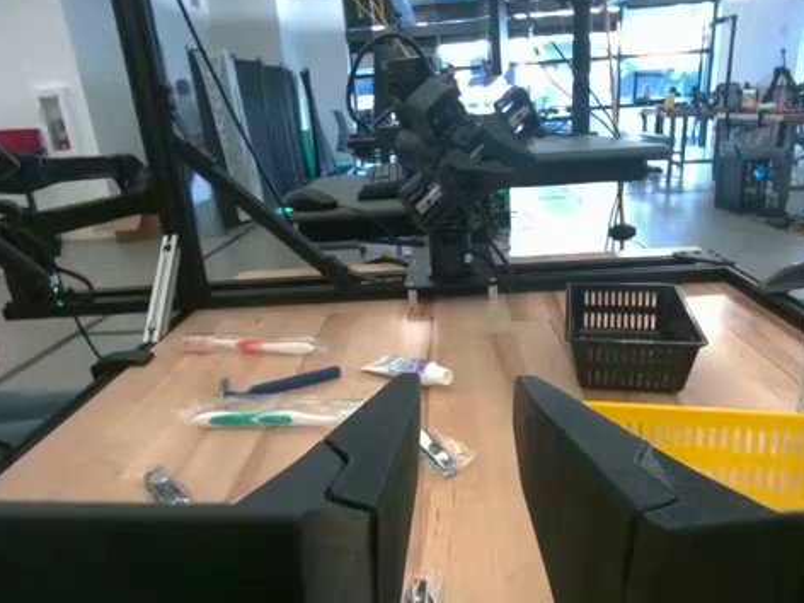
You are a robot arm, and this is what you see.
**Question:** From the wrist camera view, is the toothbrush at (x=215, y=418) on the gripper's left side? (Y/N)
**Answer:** Y

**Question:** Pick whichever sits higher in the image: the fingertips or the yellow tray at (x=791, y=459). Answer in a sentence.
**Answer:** The fingertips are higher in the image.

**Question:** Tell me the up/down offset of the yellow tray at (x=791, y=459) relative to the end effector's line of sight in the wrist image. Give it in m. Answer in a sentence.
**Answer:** That's 0.153 metres down, gripper frame.

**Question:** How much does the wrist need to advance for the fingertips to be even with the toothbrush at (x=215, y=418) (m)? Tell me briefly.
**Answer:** Close to 0.315 metres.

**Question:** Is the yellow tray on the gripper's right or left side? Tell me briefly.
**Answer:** right

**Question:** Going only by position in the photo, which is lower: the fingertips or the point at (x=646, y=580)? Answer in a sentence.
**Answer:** The point at (x=646, y=580) is lower in the photo.

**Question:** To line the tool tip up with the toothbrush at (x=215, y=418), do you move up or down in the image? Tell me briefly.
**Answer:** Down in the wrist-cam view.

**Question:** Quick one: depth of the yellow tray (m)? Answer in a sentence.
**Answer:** I'd say 0.334 metres.

